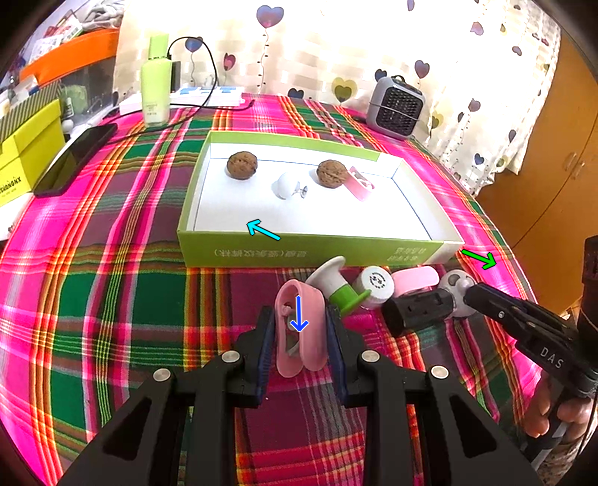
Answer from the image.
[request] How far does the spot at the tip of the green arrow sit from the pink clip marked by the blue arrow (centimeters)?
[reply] 31.0 centimeters
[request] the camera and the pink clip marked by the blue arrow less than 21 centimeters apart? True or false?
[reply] true
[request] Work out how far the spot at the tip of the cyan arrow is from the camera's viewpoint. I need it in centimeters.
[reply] 18.0 centimeters
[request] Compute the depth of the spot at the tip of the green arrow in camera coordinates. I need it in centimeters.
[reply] 24.2 centimeters
